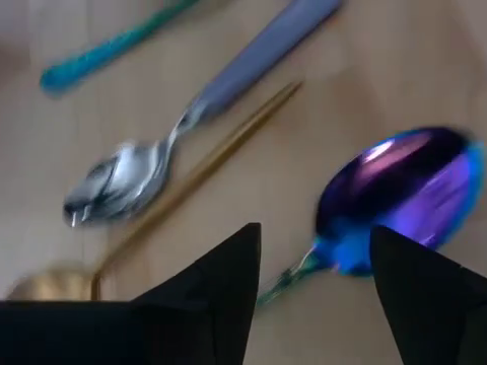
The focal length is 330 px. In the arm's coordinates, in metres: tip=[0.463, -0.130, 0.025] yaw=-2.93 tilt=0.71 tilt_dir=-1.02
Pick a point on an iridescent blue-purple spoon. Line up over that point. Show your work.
Iridescent blue-purple spoon: at (402, 193)
Going straight down, the gripper lands at: (323, 243)
Offset right in the picture ≈ 0.026 m
Offset up in the picture ≈ 0.013 m
Picture right, in the arm's axes = (cos(yaw), sin(yaw)) = (cos(-2.93), sin(-2.93)) = (-0.978, -0.210)
Picture up, in the arm's axes = (-sin(yaw), cos(yaw)) = (0.210, -0.978)
Move = offset right · picture right + offset up · picture up = 0.026 · (-0.978, -0.210) + 0.013 · (0.210, -0.978) = (-0.023, -0.018) m
Goal = tip + move = (0.463, -0.130) + (-0.023, -0.018) = (0.440, -0.148) m
Distance to move = √((-0.023)² + (-0.018)²) = 0.029 m
Lined up before moving (within 0.02 m)? 0.029 ≥ 0.02, so no
